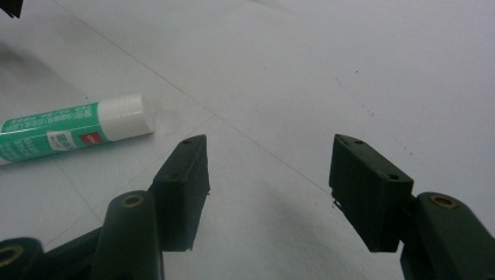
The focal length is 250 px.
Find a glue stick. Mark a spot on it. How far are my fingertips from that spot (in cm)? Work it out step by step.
Where the fingertips would meet: at (267, 154), depth: about 11.2 cm
Glue stick: at (71, 131), depth: about 14.5 cm
Forward = object depth - fingertip depth = 14.5 - 11.2 = 3.3 cm
Right of the fingertips: about -11.0 cm
Down from the fingertips: about -1.1 cm
Distance = sqrt(forward^2 + right^2 + down^2) = sqrt(3.3^2 + (-11.0)^2 + (-1.1)^2) = 11.5 cm
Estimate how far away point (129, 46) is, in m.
0.232
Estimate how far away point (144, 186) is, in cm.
14.7
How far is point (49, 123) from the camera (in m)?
0.144
